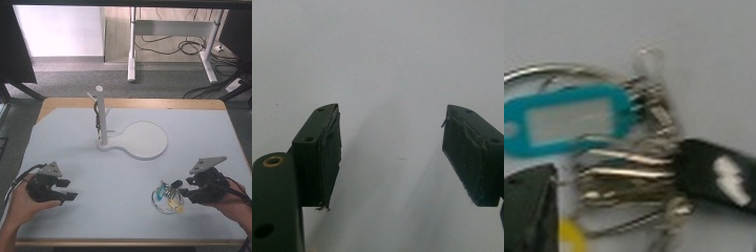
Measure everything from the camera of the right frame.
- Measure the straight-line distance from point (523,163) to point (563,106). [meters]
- 0.025 m.
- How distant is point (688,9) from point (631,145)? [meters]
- 0.063 m.
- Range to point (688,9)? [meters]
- 0.222 m.
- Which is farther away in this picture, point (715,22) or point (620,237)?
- Point (715,22).
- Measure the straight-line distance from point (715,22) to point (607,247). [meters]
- 0.095 m.
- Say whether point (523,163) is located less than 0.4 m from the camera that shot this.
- Yes.
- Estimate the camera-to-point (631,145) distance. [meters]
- 0.191 m.
